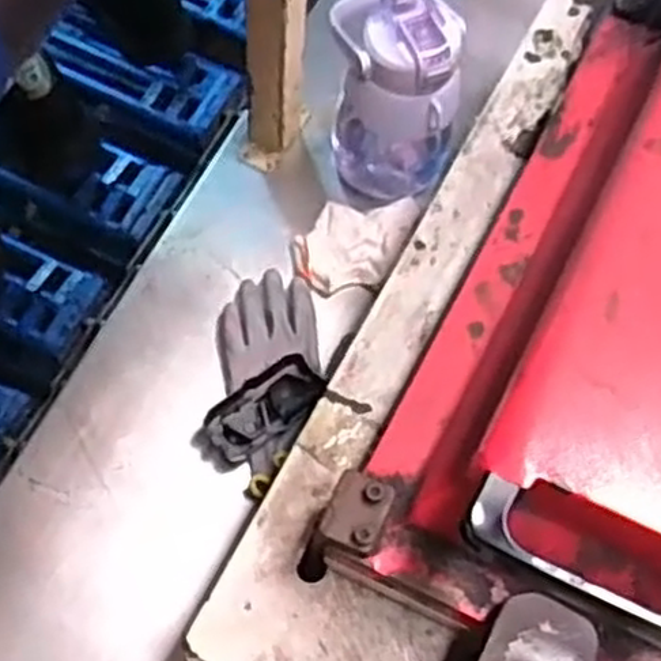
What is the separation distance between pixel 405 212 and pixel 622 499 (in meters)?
0.48

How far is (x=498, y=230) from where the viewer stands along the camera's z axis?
2.381ft

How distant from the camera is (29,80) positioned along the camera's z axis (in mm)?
909

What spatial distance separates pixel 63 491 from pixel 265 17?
43.6cm

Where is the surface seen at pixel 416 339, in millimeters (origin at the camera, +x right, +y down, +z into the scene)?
(64, 10, 715)

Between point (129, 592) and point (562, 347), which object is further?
point (129, 592)

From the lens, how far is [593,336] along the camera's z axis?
56.4 cm

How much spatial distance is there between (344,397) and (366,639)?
17.9 cm

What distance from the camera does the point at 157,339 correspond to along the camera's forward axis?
875 mm

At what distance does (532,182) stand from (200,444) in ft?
1.14

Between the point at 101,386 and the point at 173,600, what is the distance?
0.688ft

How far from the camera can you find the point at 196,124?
104.4cm

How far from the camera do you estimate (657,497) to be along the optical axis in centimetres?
51.6

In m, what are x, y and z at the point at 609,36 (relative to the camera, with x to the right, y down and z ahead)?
(0.223, -0.229, 0.821)

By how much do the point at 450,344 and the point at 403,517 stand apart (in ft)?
0.47

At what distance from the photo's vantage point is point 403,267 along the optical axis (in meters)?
0.75

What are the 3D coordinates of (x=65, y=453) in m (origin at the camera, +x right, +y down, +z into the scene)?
(-0.233, 0.109, 0.810)

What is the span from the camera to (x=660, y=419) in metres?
0.54

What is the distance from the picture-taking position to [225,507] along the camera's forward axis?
79.9 centimetres
